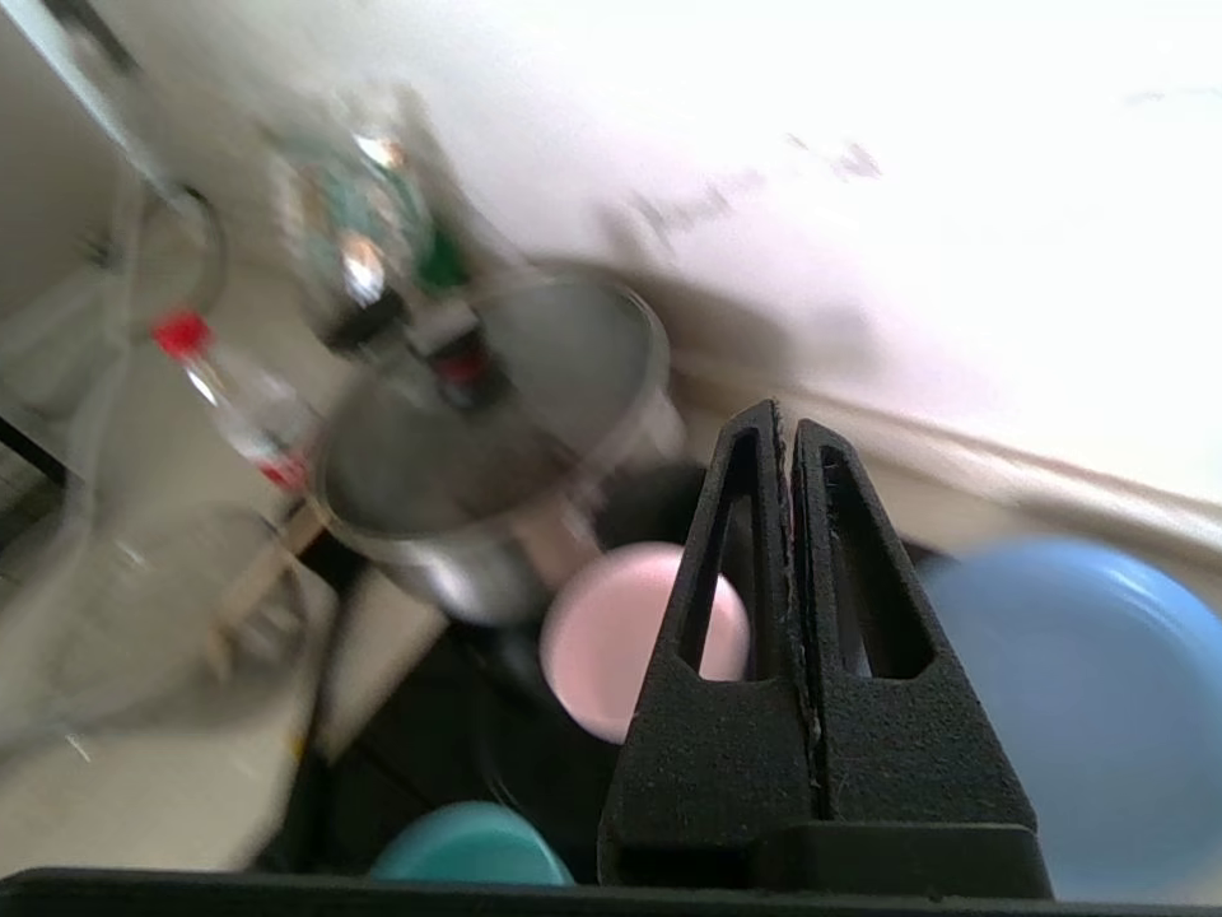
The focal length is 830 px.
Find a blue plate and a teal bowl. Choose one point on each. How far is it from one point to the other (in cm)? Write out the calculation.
Blue plate: at (1111, 673), depth ≈ 45.2 cm
Teal bowl: at (472, 842), depth ≈ 46.9 cm
Difference across the image ≈ 37.1 cm
Depth difference = 46.9 - 45.2 = 1.7 cm
Total distance = √(difference across the image² + depth difference²) = √(37.1² + 1.7²) = 37.1 cm
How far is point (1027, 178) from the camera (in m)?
0.403
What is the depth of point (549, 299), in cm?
57.1
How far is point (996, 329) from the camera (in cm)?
47.9
